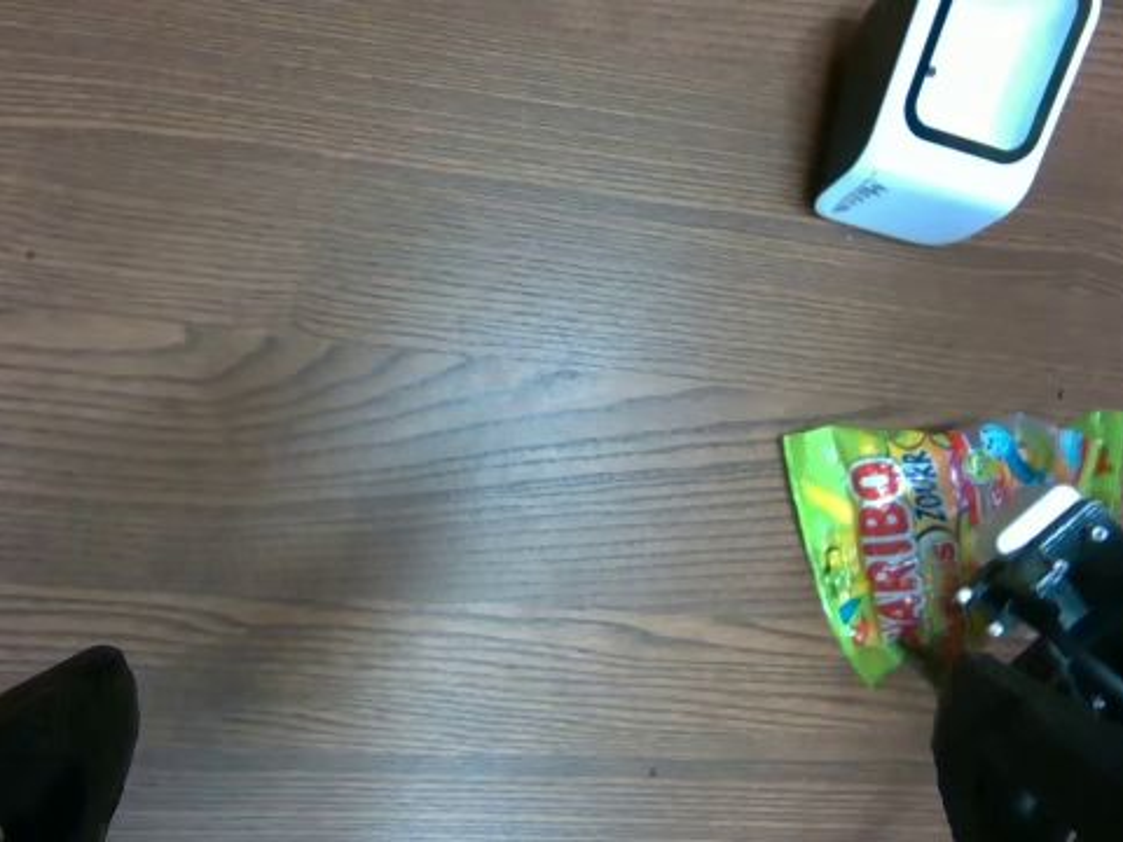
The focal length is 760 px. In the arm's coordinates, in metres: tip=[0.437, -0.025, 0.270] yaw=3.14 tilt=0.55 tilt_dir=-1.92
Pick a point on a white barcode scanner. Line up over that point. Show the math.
White barcode scanner: at (960, 66)
Spot straight below the gripper: (405, 526)
Gap right in the picture ≈ 0.241 m
Gap up in the picture ≈ 0.212 m
Picture right, in the arm's axes = (cos(yaw), sin(yaw)) = (cos(3.14), sin(3.14)) = (-1.000, 0.002)
Picture up, in the arm's axes = (-sin(yaw), cos(yaw)) = (-0.002, -1.000)
Move = gap right × picture right + gap up × picture up = 0.241 × (-1.000, 0.002) + 0.212 × (-0.002, -1.000) = (-0.241, -0.212) m
New position = tip + move = (0.437, -0.025) + (-0.241, -0.212) = (0.196, -0.237) m
Length of the move = √((-0.241)² + (-0.212)²) = 0.321 m
Lined up to begin with (within 0.02 m)? 0.321 ≥ 0.02, so no
